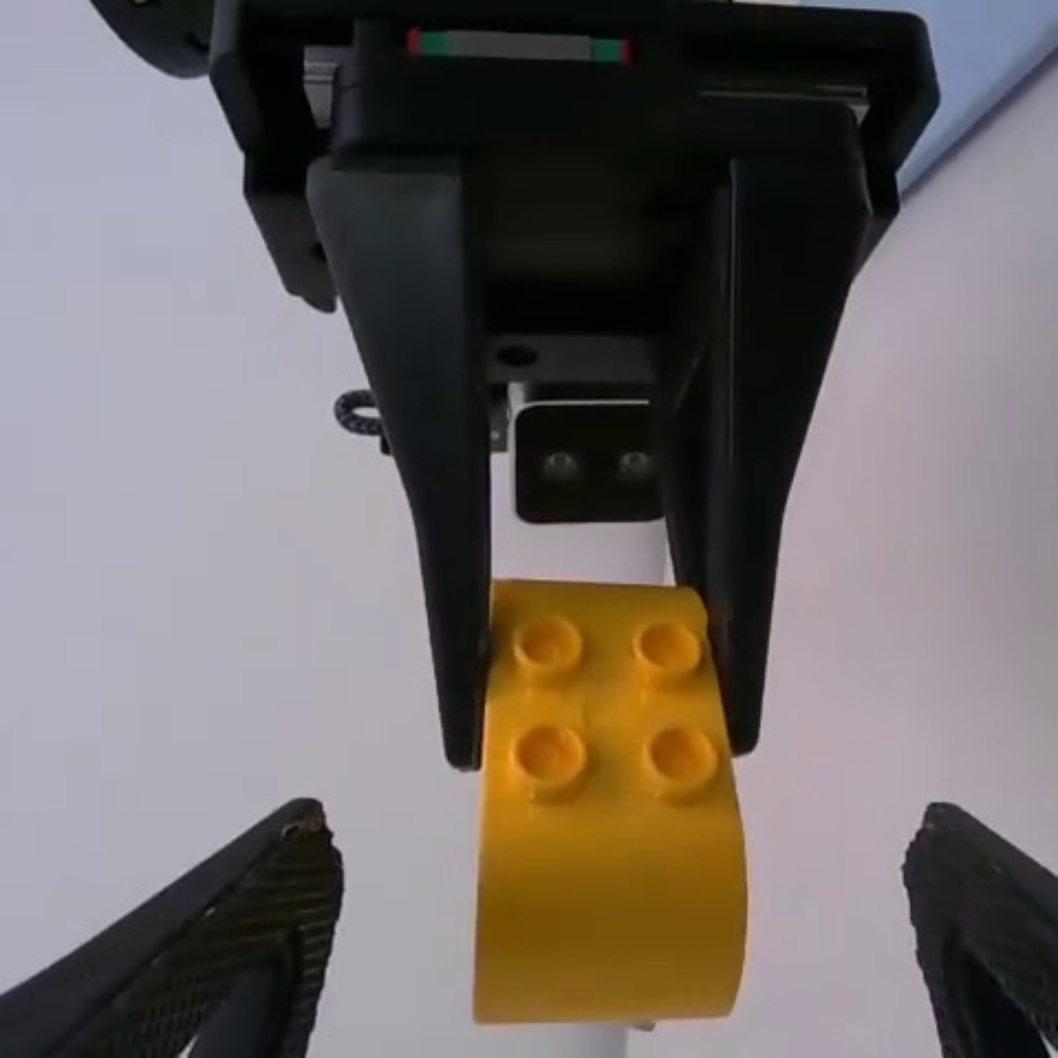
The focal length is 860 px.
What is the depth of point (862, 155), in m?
0.11
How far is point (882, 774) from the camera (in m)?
0.34
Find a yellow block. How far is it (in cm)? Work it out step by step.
Location: (611, 858)
Edge pixels: (483, 802), (737, 802)
Span in the image = 737 - 483 = 254 px
True span ≈ 2.9 cm
Depth = focal length * true span / span in the image = 860 * 2.9 / 254 = 9.8 cm
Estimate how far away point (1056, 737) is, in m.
0.28
